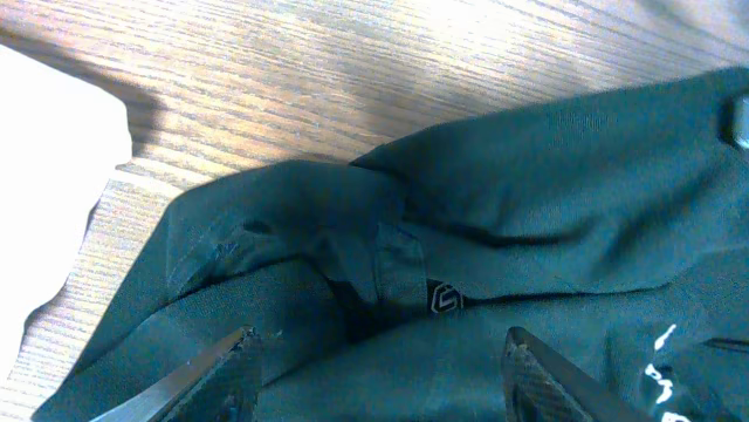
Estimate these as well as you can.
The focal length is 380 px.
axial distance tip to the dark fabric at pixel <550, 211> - 121mm
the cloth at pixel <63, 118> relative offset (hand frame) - left: 165mm, up: 29mm, forward: 128mm
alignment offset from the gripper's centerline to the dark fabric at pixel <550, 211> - right: 98mm, down: 22mm
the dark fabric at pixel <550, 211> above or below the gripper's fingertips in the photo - above
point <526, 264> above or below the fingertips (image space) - above
